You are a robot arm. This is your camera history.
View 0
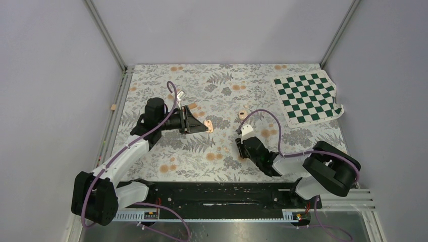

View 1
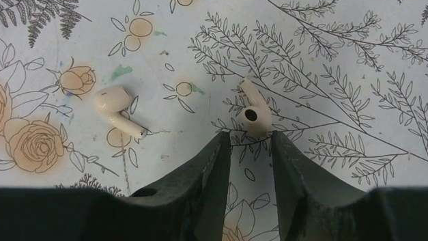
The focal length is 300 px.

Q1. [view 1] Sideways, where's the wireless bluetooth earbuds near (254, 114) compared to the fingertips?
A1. Right: 0.2 cm.

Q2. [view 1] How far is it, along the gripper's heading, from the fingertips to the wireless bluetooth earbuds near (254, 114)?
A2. 1.3 cm.

